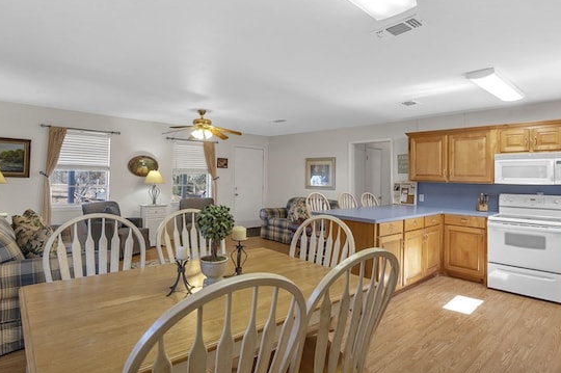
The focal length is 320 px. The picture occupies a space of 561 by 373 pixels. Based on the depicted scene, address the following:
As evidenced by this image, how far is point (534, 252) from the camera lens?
11.8 feet

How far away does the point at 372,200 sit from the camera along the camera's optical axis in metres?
5.62

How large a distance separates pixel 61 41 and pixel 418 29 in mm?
2636

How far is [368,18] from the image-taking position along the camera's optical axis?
6.63 ft

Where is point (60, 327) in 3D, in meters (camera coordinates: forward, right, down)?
(1.13, -0.78, 0.50)

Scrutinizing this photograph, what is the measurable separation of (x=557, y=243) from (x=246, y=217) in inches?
219

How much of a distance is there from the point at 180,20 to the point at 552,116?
4583mm

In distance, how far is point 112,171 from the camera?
5.52 meters

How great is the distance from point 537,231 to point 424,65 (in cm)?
228

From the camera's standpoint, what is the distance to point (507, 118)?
448cm

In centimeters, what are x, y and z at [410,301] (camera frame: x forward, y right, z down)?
(349, 138, 122)

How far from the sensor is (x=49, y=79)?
3.34 m

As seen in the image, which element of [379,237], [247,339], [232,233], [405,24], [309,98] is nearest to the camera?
[247,339]

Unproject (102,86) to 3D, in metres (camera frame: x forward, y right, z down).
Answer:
(3.60, -2.08, -1.17)

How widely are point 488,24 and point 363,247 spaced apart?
2.28m

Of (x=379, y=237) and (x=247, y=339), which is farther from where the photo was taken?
(x=379, y=237)

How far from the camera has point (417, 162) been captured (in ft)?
15.9

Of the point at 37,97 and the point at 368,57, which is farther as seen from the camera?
the point at 37,97

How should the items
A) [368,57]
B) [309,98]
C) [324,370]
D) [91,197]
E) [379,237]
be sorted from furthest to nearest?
[91,197], [309,98], [379,237], [368,57], [324,370]

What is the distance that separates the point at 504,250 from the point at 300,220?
3.18 metres

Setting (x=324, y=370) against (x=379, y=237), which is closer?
(x=324, y=370)

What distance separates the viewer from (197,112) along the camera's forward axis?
198 inches

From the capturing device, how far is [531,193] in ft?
13.8
